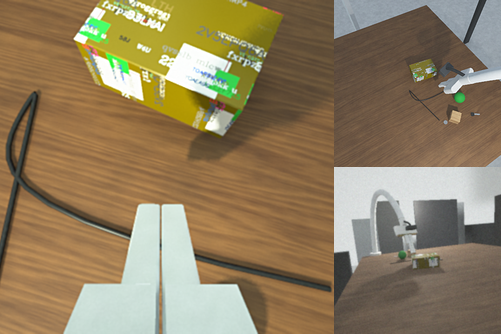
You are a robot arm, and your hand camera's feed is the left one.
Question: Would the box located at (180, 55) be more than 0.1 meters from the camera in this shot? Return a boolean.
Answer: True

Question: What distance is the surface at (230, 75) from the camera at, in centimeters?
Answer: 15.4 centimeters.

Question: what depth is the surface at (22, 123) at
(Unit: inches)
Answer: 7.8 inches.

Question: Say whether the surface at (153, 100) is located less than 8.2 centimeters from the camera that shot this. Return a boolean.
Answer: False

